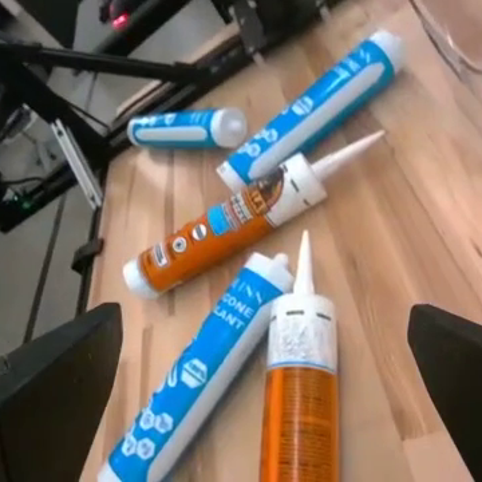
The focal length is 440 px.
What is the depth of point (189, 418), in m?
0.324
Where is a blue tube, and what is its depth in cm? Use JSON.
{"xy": [196, 375], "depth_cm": 32.9}
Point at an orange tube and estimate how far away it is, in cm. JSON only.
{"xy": [297, 388], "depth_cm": 27.1}
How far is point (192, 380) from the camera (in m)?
0.328
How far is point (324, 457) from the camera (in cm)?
25.5
